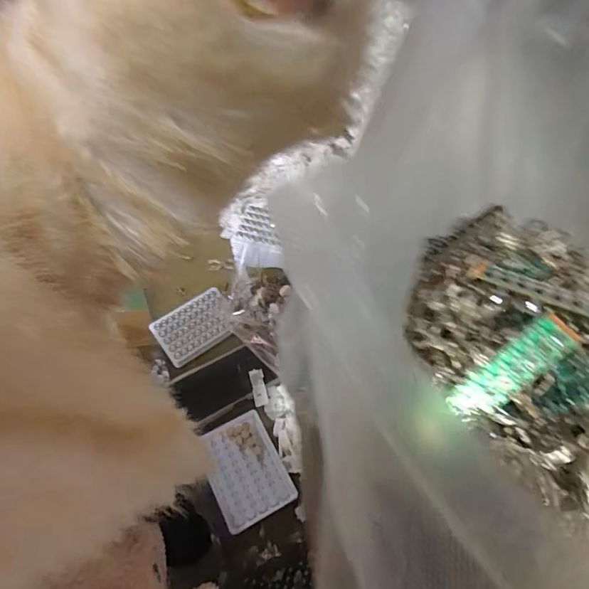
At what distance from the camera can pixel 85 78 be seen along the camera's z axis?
0.591ft

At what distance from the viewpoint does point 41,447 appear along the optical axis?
18.7 centimetres

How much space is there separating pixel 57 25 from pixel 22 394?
5.91 inches

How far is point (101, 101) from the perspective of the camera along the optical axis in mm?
185

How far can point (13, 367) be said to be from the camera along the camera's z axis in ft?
0.582

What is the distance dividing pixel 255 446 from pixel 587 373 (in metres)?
0.435

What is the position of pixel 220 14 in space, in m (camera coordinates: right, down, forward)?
(-0.024, -0.092, 0.142)

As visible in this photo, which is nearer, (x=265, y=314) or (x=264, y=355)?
(x=264, y=355)

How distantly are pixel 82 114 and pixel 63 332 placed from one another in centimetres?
10.1

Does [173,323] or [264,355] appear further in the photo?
[173,323]

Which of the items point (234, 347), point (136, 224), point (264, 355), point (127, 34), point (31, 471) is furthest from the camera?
point (234, 347)

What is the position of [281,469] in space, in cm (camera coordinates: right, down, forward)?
(-1.8, 23.5, 58.1)

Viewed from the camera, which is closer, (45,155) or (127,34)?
(127,34)

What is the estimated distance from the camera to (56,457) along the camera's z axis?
0.193m

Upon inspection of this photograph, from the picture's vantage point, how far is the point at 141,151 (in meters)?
0.200

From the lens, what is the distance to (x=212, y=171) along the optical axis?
20.6 cm

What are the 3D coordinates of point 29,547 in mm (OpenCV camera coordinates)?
(-106, 101, 174)

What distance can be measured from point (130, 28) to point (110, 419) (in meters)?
0.189

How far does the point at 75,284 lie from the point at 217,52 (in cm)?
15.3

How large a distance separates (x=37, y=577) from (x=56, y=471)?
40mm

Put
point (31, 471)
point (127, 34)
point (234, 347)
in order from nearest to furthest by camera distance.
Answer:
1. point (127, 34)
2. point (31, 471)
3. point (234, 347)

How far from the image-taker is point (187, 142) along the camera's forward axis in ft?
0.624

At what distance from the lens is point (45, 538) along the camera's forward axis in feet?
0.594
